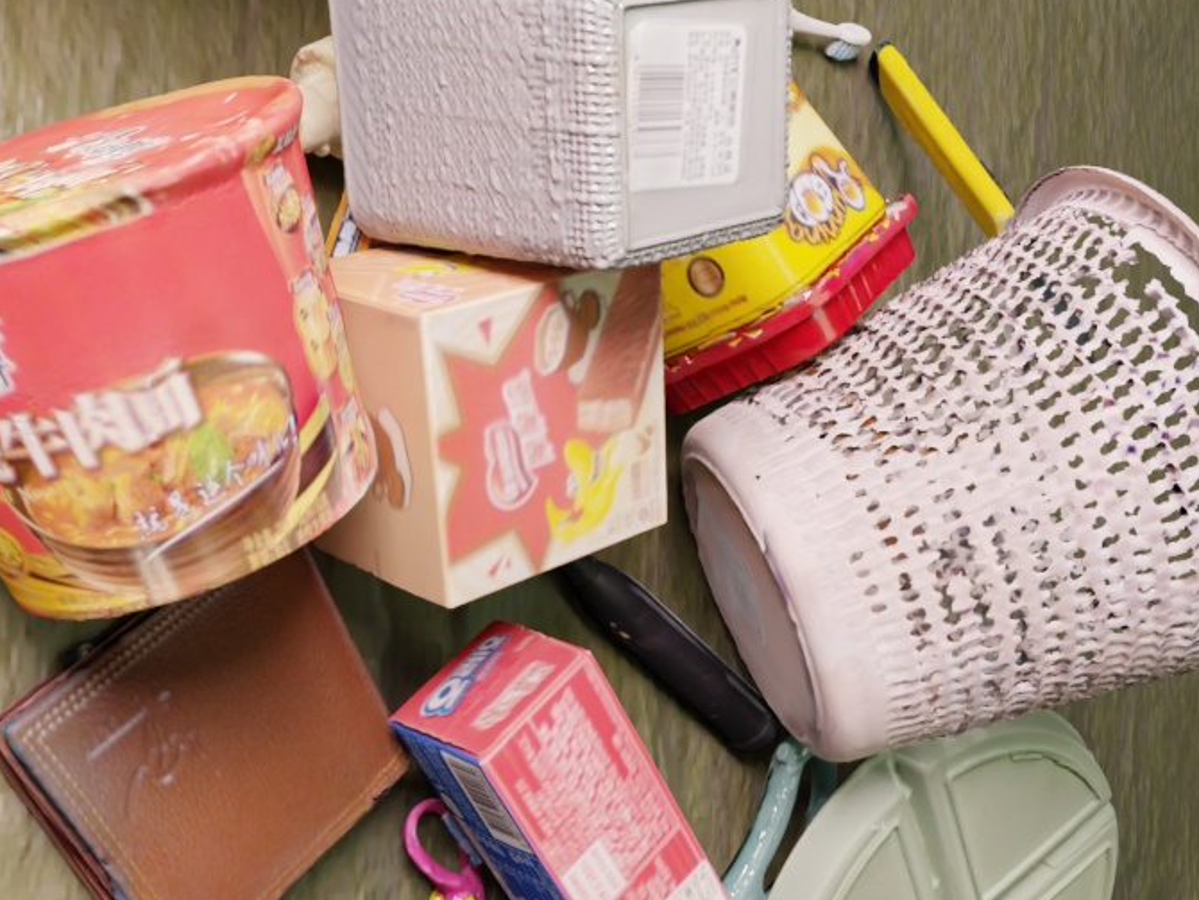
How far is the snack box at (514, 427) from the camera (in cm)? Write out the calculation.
Edges: (457, 257), (457, 607)
Real span ≈ 11.2 cm
Apparent span = 607 − 257 = 350 px
Focal length ≈ 1640 px
Distance = focal length × real span / apparent span = 1640 × 11.2 / 350 = 52.5 cm
